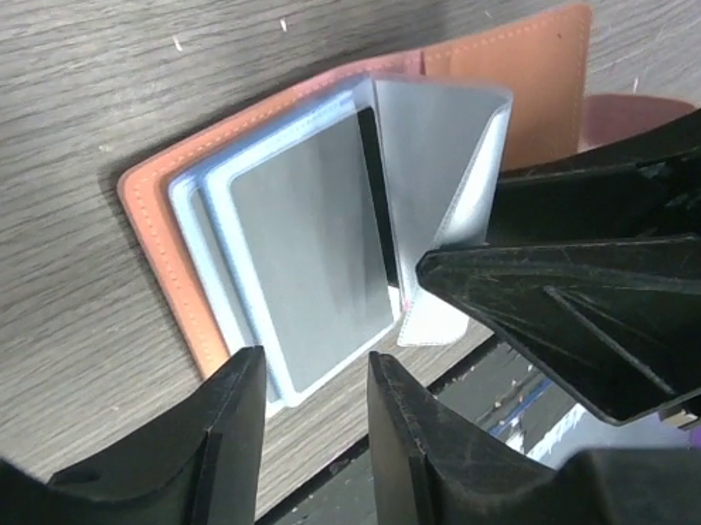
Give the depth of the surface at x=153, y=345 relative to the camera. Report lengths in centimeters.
Approx. 18 centimeters
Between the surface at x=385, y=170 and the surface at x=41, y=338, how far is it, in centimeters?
Approx. 11 centimeters
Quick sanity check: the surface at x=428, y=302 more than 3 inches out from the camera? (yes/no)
Yes
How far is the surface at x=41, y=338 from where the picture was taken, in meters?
Approx. 0.15 meters
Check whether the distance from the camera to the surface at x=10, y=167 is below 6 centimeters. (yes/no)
No
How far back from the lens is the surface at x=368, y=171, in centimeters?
Approx. 20 centimeters
